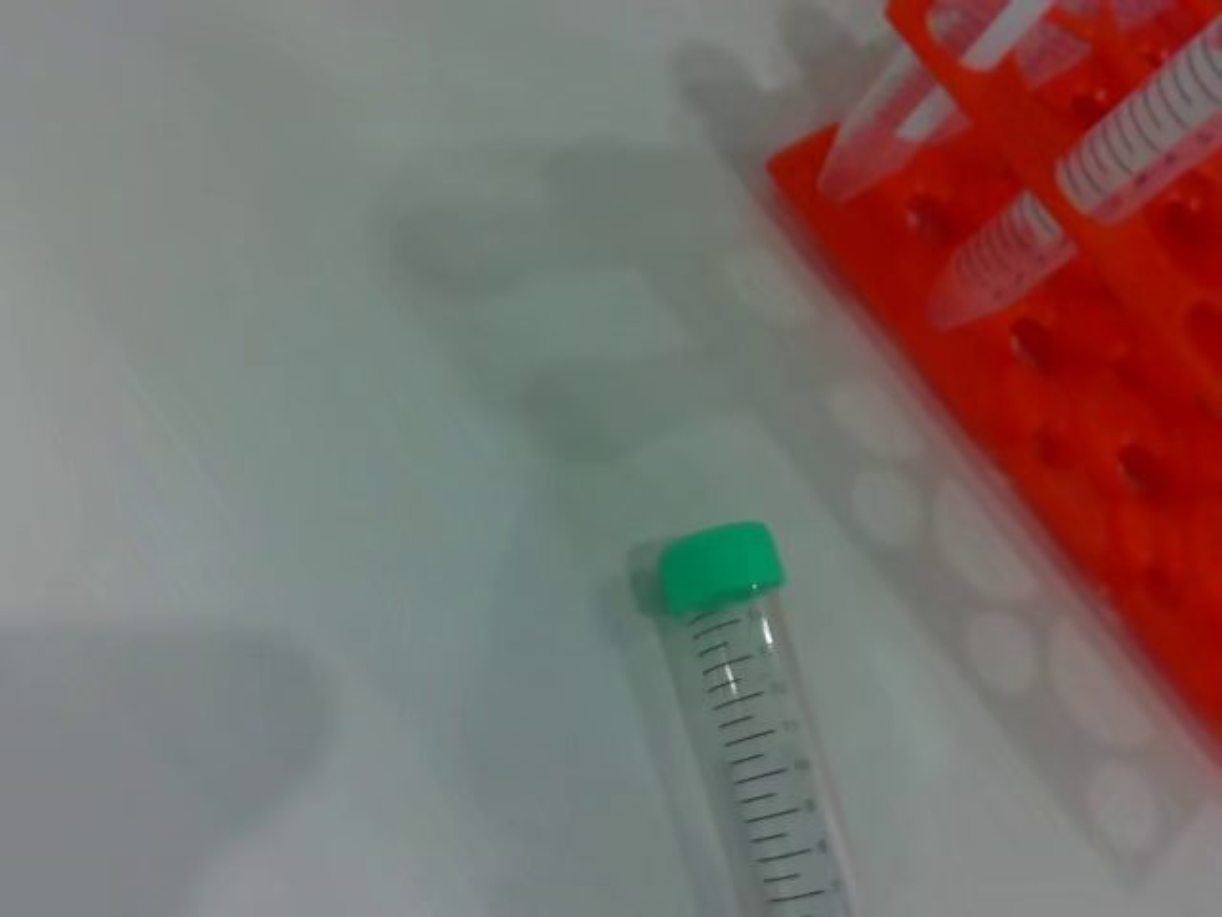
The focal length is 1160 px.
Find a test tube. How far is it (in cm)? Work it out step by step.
Position in the image: (722, 577)
Edge pixels: (693, 741), (809, 716)
Apparent span = √((809 − 693)² + (741 − 716)²) = 119 px
Actual span ≈ 2.0 cm
Depth = focal length × actual span / apparent span = 1160 × 2.0 / 119 = 19.5 cm
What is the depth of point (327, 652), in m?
0.181
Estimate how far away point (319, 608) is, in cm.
18.3
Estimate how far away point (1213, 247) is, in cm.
23.1
